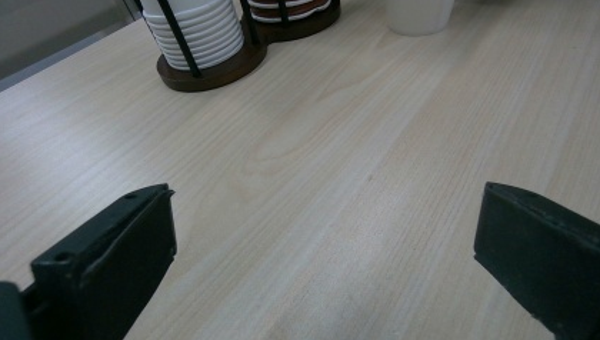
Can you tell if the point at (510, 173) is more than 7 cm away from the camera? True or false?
True

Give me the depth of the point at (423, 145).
About 19.0 cm from the camera.

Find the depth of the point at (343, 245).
I'd estimate 15.4 cm.

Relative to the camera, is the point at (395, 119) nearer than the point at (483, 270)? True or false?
False

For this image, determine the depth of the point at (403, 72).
I'd say 24.3 cm.

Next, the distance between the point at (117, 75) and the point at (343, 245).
Estimated: 30.1 cm.

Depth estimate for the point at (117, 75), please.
Depth: 32.0 cm.

